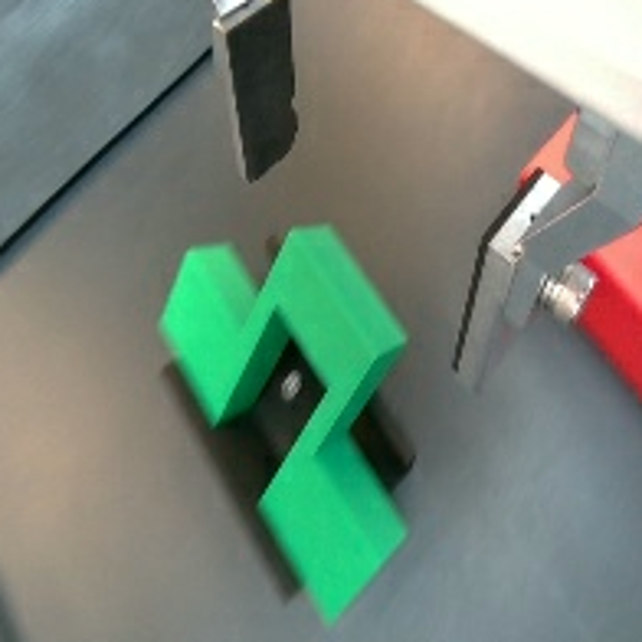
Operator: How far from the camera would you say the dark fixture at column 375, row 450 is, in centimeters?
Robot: Somewhere near 28.1cm.
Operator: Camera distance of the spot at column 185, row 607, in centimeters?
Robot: 29.2cm or so.
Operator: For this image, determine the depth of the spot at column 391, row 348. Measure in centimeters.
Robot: Roughly 22.8cm.
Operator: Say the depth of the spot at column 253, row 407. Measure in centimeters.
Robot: Close to 30.9cm.
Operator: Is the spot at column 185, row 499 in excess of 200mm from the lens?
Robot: yes
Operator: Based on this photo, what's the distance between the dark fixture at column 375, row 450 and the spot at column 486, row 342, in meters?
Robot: Roughly 0.172m.
